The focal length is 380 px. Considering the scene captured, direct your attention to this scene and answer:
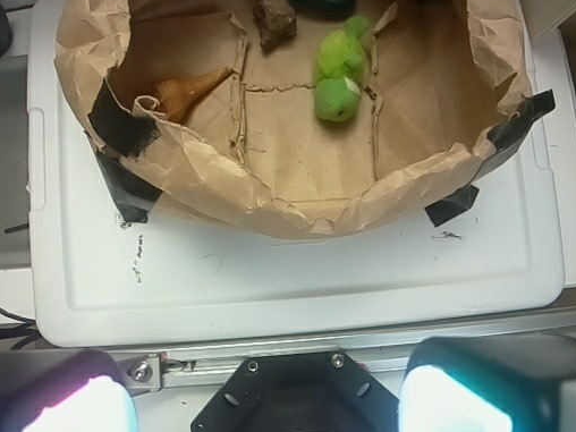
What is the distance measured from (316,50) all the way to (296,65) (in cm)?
2.1

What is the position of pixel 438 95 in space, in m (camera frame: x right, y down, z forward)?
(0.117, -0.094, 0.303)

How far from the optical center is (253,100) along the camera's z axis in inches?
11.58

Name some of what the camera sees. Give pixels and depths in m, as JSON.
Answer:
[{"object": "green animal", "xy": [341, 73], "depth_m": 0.270}]

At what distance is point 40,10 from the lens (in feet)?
0.96

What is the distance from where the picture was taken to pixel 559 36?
12.68 inches

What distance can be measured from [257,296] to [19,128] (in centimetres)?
24.1

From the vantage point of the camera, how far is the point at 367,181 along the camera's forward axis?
29.3cm

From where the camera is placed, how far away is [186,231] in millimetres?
278

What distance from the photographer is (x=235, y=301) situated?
0.28m

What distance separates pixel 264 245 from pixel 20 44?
0.27 metres

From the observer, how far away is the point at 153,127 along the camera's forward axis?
16.5cm

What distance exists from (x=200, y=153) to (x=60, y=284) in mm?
186

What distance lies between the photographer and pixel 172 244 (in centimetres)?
27.7

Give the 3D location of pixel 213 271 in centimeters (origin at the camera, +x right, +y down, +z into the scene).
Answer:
(-5.5, 4.1, 27.6)
